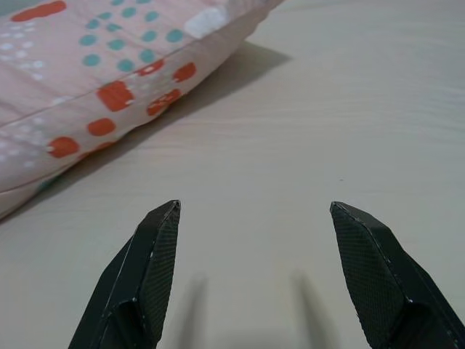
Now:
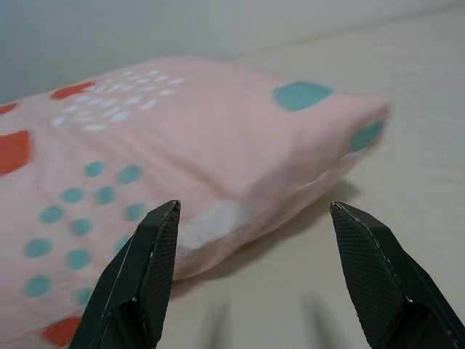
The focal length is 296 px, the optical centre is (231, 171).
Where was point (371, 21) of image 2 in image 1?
out of view
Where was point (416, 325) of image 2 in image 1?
on the gripper
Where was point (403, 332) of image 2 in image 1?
on the gripper
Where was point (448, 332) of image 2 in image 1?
on the gripper
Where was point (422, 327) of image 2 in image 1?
on the gripper
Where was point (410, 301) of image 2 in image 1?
on the gripper
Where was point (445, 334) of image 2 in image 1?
on the gripper
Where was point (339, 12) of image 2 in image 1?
out of view
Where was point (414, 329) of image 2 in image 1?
on the gripper
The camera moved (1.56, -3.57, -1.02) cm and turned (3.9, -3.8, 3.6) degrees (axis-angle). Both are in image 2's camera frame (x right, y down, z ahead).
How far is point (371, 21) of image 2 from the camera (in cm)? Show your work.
Same point in image 1: out of view, so can't triangulate
Estimated depth ~ 82.8 cm
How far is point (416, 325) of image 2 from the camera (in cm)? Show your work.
Same point in image 1: it moves with the camera, so can't triangulate
Estimated depth ~ 6.7 cm
